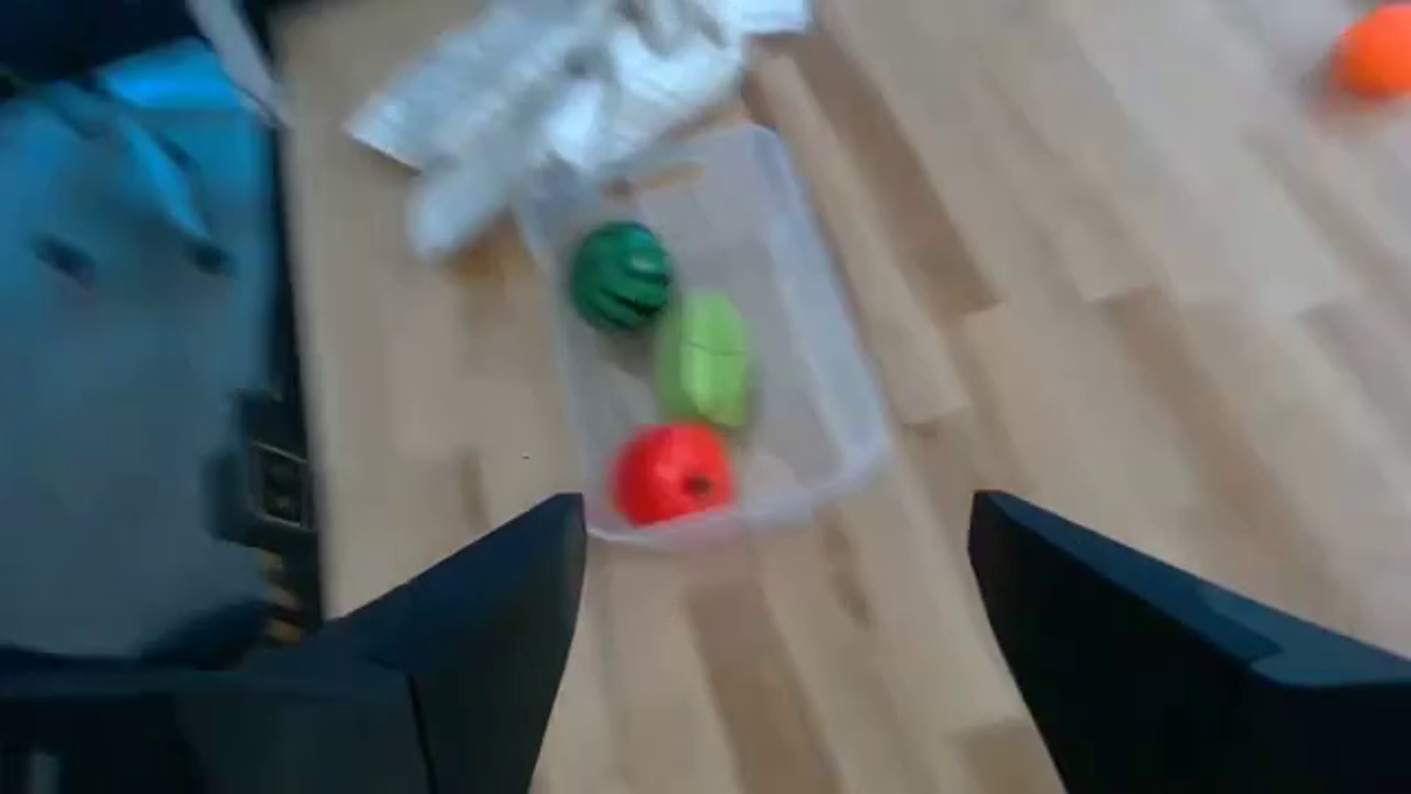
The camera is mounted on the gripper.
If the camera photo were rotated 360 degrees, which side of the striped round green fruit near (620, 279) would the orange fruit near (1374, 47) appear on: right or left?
Right
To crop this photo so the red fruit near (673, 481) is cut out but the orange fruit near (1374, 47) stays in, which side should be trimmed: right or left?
Left
